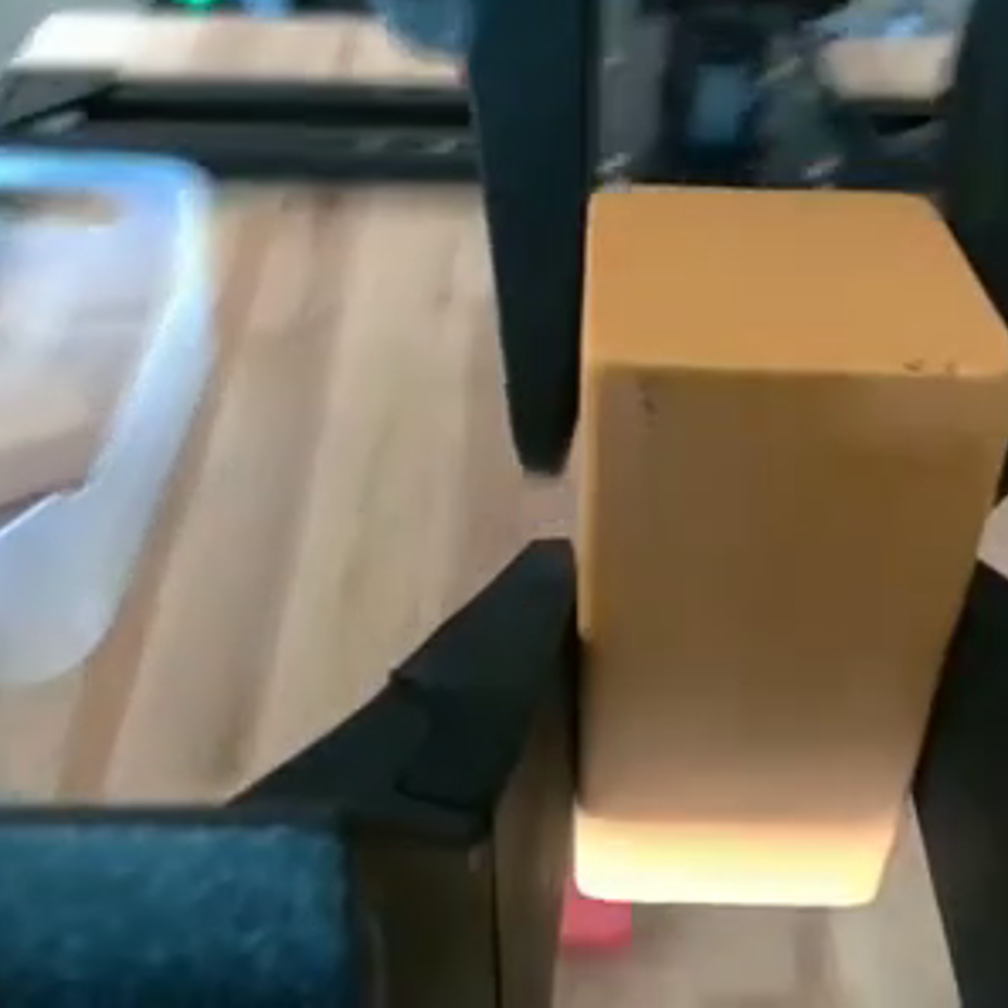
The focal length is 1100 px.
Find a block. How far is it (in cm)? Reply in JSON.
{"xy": [802, 385], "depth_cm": 7.3}
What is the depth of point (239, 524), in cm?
40.7
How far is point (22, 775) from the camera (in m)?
0.332
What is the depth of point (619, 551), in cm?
8.1
